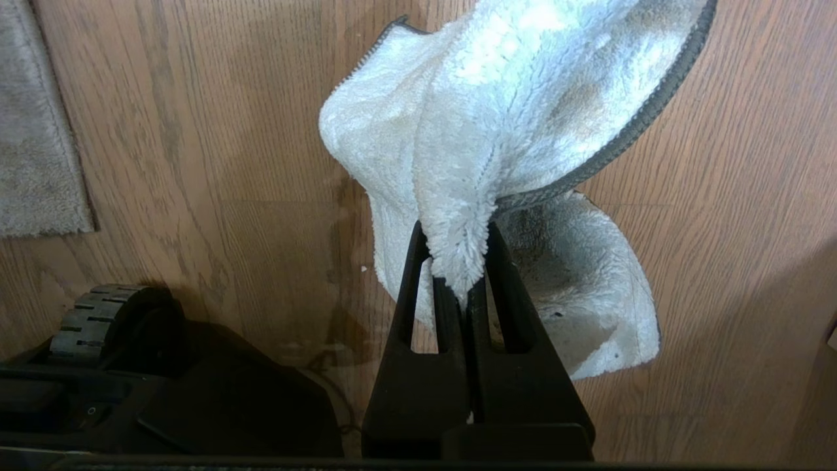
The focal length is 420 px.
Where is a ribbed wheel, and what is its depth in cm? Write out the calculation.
Pixel: (106, 311)
Edge pixels: (84, 294), (120, 336)
Size in the image = √((120 - 84)² + (336 - 294)²) = 55 px
Real size ≈ 5.8 cm
Distance from the camera = focal length × real size / size in the image = 420 × 5.8 / 55 = 44.3 cm
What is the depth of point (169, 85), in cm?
41.9
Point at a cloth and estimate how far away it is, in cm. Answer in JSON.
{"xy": [44, 208], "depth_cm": 44.8}
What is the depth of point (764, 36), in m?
0.401
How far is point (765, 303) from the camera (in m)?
0.500
